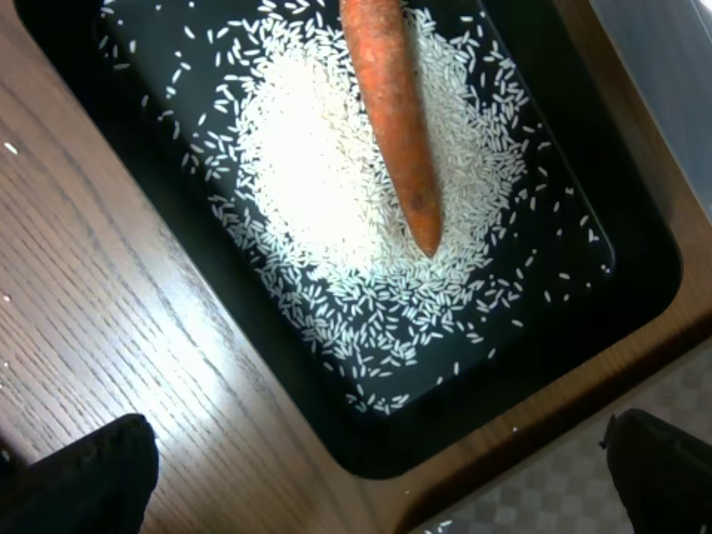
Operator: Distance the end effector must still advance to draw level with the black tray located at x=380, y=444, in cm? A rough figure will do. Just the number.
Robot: 11
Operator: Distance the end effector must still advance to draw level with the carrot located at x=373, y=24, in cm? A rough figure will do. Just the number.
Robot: 16
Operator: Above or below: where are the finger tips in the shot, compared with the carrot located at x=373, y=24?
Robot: below
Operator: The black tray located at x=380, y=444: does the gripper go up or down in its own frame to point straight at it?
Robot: down
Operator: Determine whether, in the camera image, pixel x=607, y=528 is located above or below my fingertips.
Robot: below
